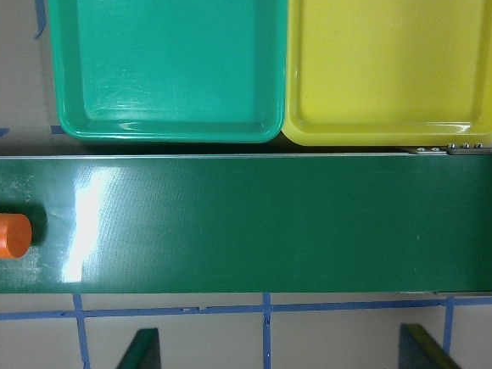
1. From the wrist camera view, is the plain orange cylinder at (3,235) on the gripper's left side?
Yes
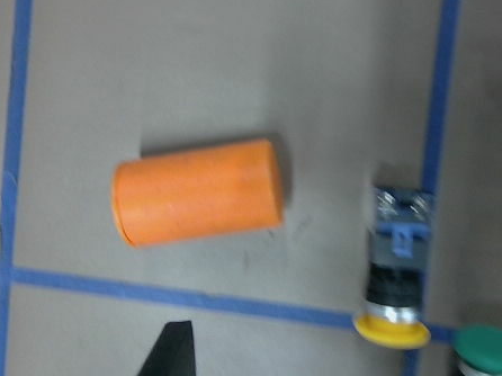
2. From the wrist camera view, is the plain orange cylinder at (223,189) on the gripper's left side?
Yes
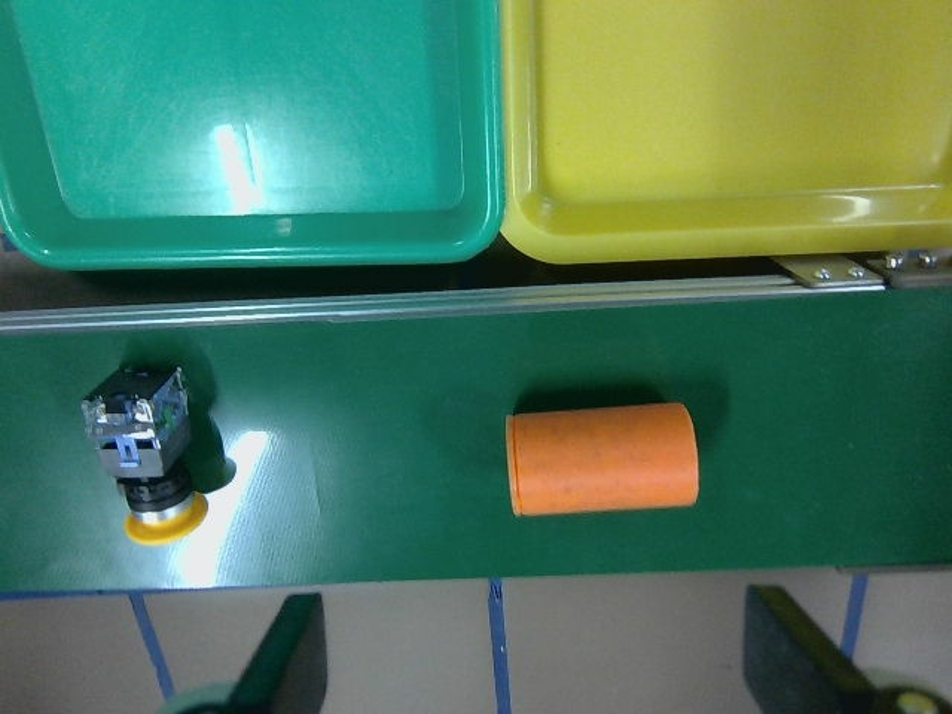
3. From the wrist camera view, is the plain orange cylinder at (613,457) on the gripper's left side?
No
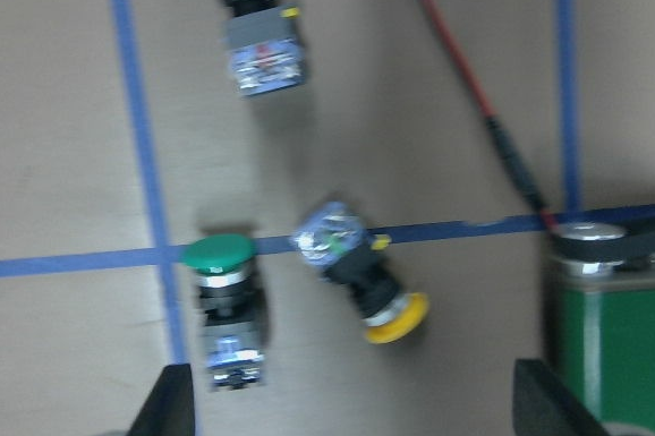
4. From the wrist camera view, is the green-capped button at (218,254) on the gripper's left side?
Yes
